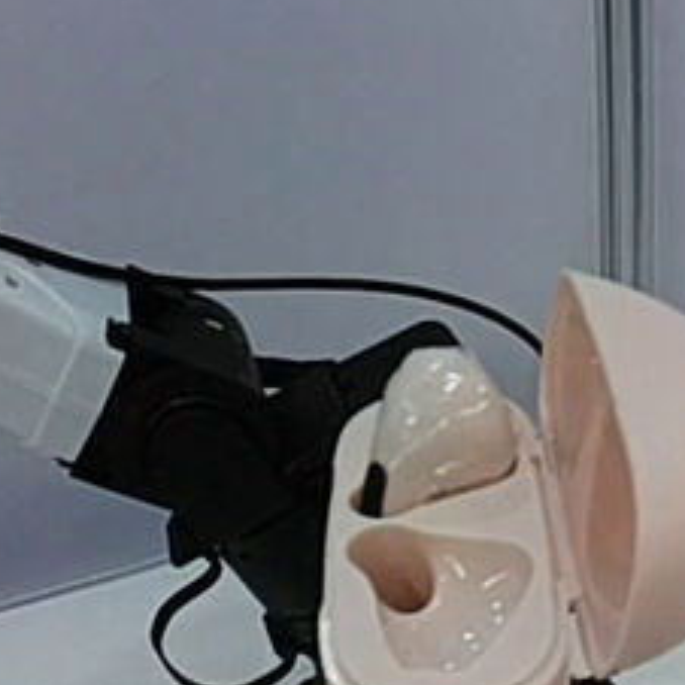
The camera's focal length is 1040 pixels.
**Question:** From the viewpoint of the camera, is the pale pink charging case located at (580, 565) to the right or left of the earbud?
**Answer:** right

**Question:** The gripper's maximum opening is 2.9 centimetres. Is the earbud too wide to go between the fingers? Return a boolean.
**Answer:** false

